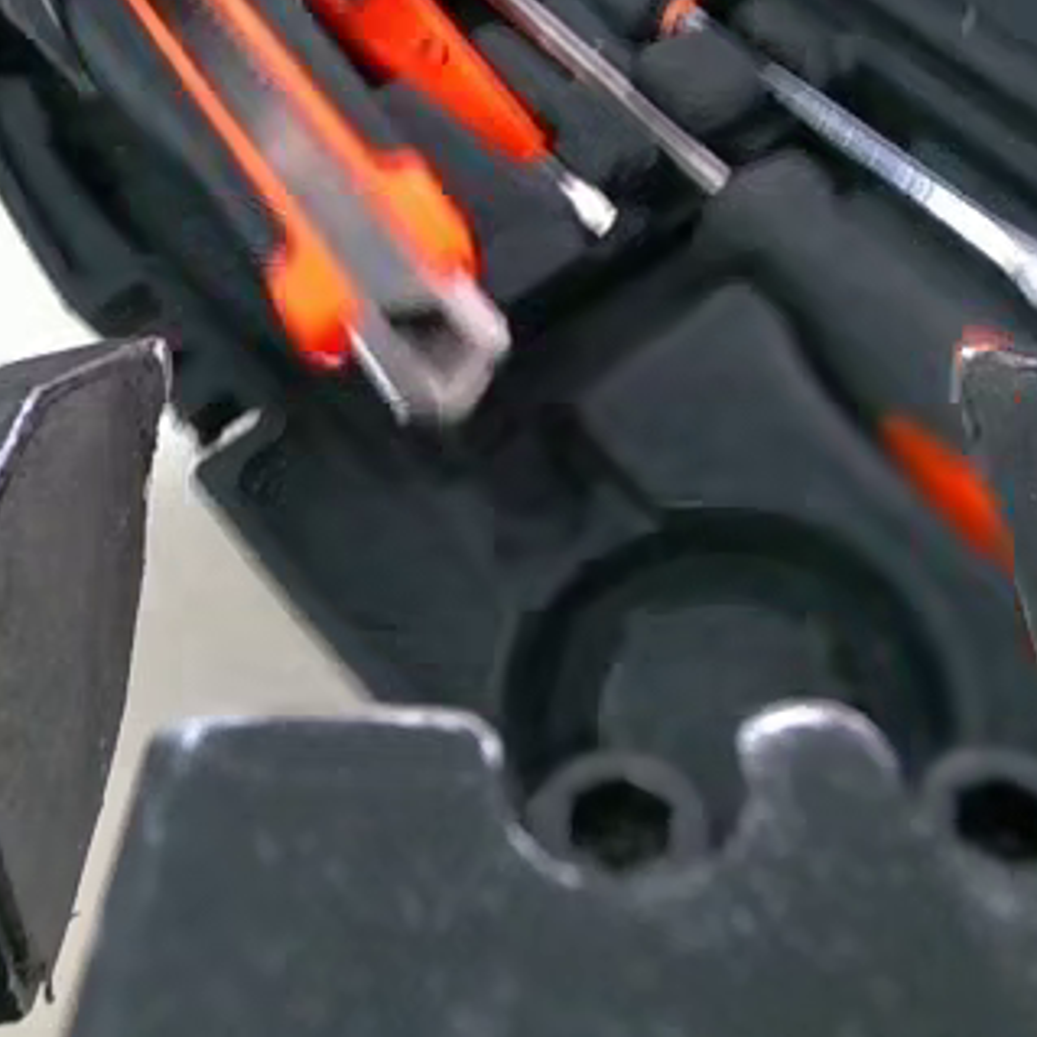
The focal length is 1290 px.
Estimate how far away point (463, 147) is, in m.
0.222
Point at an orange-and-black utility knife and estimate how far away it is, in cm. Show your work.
Pixel: (186, 27)
Endpoints: (198, 185), (356, 71)
Span in the image = √((356 - 198)² + (185 - 71)²) = 195 px
True span ≈ 3.2 cm
Depth = focal length · true span / span in the image = 1290 · 3.2 / 195 = 21.2 cm
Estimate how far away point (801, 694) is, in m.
0.169
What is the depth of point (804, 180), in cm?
20.6
